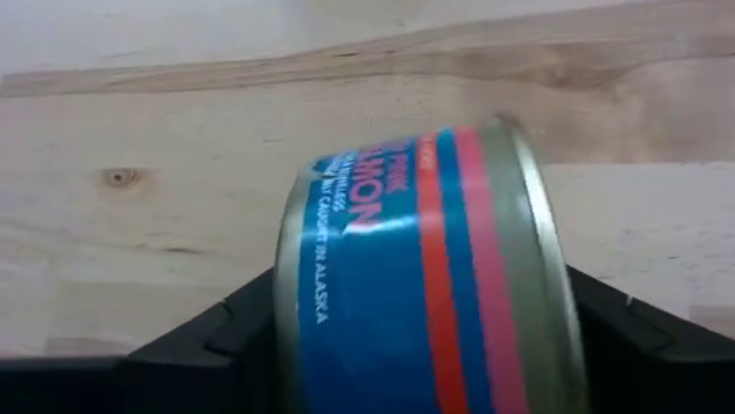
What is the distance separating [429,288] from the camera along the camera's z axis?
0.065 metres

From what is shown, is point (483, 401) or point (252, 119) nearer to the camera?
point (483, 401)

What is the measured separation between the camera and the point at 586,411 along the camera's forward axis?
0.218ft

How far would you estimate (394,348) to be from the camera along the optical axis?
0.064 m

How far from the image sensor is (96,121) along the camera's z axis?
0.597ft

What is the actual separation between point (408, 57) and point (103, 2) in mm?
140

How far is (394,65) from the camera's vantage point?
0.160m

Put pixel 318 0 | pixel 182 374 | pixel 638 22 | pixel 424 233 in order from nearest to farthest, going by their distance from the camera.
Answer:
pixel 182 374
pixel 424 233
pixel 638 22
pixel 318 0

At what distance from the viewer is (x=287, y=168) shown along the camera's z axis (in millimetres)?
161

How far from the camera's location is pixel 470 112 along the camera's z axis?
15.1 centimetres

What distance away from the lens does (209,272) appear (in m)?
0.160

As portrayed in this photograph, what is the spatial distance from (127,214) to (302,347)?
0.438 ft

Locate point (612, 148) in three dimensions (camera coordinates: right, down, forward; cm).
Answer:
(8.0, -1.9, 14.0)

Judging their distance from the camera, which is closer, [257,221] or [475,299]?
[475,299]

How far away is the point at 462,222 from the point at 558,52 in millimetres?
111

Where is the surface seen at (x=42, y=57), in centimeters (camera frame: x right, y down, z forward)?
(-14.3, -6.6, 19.4)

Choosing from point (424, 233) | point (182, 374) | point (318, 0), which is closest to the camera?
point (182, 374)

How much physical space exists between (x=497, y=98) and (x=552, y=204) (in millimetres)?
41

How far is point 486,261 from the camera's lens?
0.065 m

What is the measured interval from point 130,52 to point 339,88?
3.72 inches

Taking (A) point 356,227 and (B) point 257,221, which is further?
(B) point 257,221

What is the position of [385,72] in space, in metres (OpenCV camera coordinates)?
(0.007, -0.050, 0.160)

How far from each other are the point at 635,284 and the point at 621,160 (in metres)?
0.039
